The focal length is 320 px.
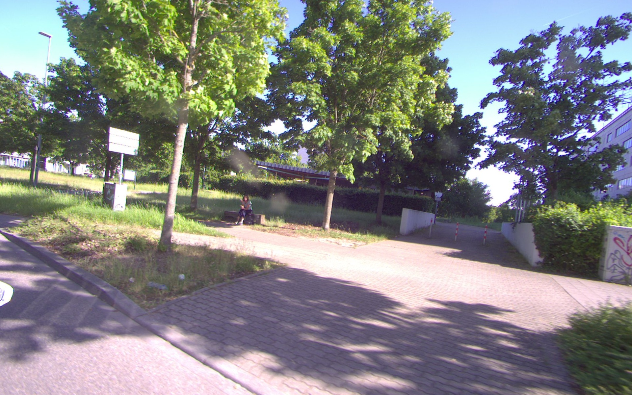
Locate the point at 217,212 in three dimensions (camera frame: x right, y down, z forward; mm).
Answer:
(-4935, 302, 16027)

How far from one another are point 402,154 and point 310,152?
459cm

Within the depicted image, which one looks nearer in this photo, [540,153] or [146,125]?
[146,125]

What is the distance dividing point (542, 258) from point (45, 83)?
1073 inches

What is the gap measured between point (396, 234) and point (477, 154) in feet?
23.1

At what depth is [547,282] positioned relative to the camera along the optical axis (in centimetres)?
803

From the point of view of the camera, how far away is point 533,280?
26.4 ft

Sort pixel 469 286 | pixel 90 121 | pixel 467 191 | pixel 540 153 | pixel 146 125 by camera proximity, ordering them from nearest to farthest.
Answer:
pixel 469 286
pixel 146 125
pixel 540 153
pixel 90 121
pixel 467 191

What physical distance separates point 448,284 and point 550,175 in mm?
11920

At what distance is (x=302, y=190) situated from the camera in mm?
30503

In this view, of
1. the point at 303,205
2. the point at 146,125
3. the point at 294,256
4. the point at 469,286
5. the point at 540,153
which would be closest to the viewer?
the point at 469,286

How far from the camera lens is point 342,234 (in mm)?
13129

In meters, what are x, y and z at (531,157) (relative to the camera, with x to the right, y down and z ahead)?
(10.11, -2.21, 15.32)

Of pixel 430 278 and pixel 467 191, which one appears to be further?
pixel 467 191

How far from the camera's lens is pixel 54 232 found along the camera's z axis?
6.77 meters

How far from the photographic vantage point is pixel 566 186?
1661 cm

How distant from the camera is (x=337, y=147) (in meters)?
11.0

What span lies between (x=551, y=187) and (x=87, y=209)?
61.4 feet

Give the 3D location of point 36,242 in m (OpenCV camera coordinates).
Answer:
(-5.50, 0.68, 6.35)

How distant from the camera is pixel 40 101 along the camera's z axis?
24.0 metres

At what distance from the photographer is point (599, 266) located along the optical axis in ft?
30.7

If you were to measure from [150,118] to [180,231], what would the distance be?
153 inches

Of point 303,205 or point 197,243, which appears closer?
point 197,243
